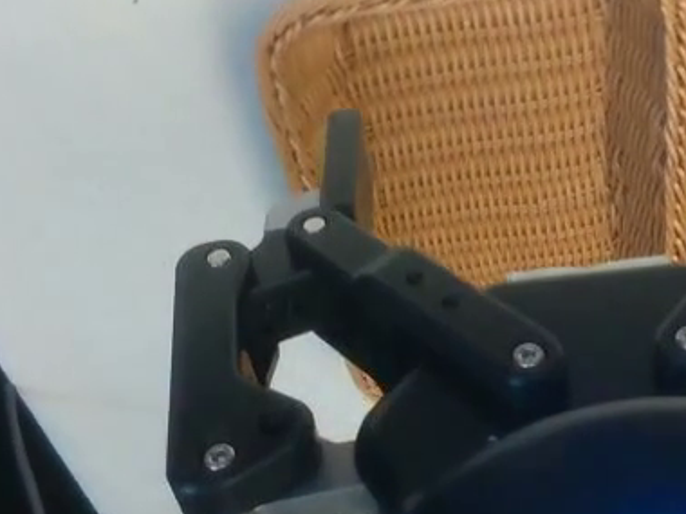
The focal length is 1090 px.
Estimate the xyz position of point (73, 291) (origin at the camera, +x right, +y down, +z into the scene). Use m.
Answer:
(-0.167, 0.021, 0.700)

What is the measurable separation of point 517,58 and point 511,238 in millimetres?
129

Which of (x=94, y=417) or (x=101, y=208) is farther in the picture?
(x=94, y=417)

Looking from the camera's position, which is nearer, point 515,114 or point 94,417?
point 515,114

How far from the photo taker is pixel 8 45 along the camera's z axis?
1.867 ft

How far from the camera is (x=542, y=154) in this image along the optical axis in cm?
59.8

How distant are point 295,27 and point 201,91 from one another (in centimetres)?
12.0

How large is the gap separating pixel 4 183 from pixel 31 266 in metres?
0.068

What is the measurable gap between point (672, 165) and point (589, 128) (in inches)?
2.58

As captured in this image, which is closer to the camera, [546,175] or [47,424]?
[546,175]

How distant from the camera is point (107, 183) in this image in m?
0.633

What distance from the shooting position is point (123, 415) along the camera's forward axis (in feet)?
2.597

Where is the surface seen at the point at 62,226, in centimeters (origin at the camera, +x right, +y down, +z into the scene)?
(-16.3, -1.8, 65.8)

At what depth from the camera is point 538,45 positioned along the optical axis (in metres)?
0.547

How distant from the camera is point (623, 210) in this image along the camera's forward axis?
615 mm

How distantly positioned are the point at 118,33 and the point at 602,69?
24.5 cm

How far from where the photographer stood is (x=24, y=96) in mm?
591

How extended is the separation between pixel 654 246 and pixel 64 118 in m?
0.327

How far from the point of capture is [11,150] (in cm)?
61.9

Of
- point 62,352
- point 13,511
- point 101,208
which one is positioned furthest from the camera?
point 13,511

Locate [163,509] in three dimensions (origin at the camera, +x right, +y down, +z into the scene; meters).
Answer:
(-0.140, 0.199, 0.880)

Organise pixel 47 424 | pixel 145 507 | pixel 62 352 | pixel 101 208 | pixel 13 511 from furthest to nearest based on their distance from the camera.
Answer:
pixel 13 511 > pixel 145 507 > pixel 47 424 > pixel 62 352 > pixel 101 208

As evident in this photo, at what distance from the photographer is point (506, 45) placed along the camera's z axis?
54.7cm
